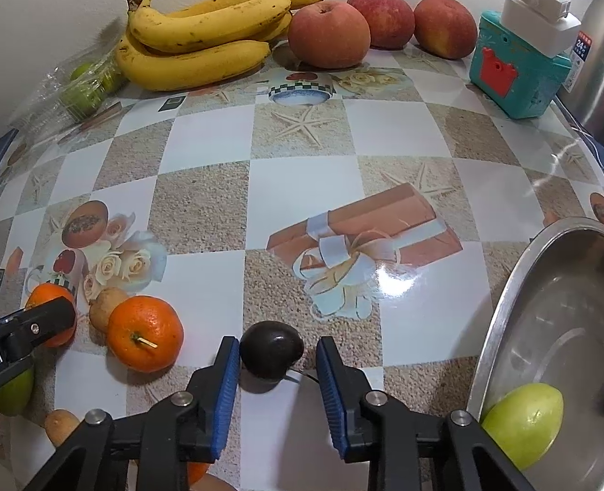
> What is the depth value of the spot at (297, 311)?
approximately 5.4 inches
> how far past the spot at (356, 383) is the spot at (235, 43), depth-wise
approximately 4.8 inches
> What's the z-distance of the spot at (80, 451) from the camera?
approximately 1.6 inches
> how far away is the spot at (502, 142) from the camera in this shot
approximately 7.1 inches
> What's the depth to the spot at (247, 182)?
approximately 6.7 inches
> What's the 3D distance the spot at (235, 43) to the spot at (182, 35)?
approximately 1.9 inches
